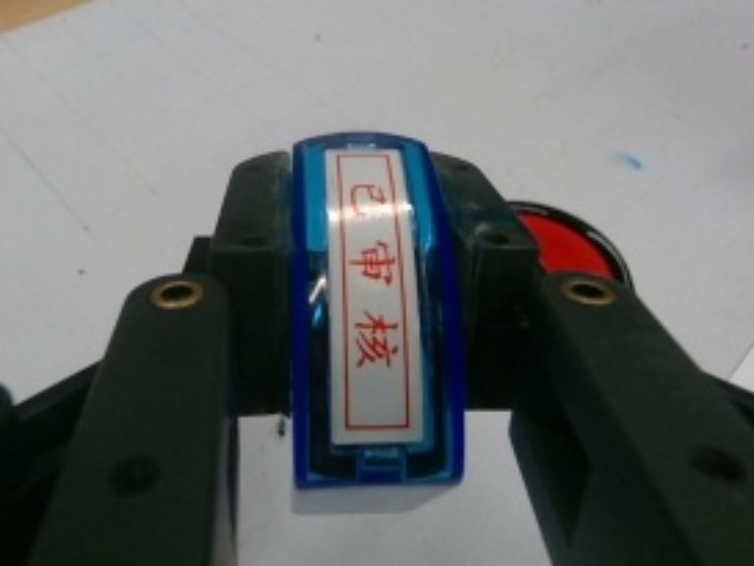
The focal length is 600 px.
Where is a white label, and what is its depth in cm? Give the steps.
Position in the image: (374, 329)
Endpoints: (330, 298), (416, 295)
Span in pixels = √((416 − 330)² + (298 − 295)²) = 86 px
True span ≈ 1.3 cm
Distance = focal length × true span ÷ span in pixels = 600 × 1.3 ÷ 86 = 9.1 cm
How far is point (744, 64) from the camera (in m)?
0.309
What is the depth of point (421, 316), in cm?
8.7
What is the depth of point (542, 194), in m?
0.245
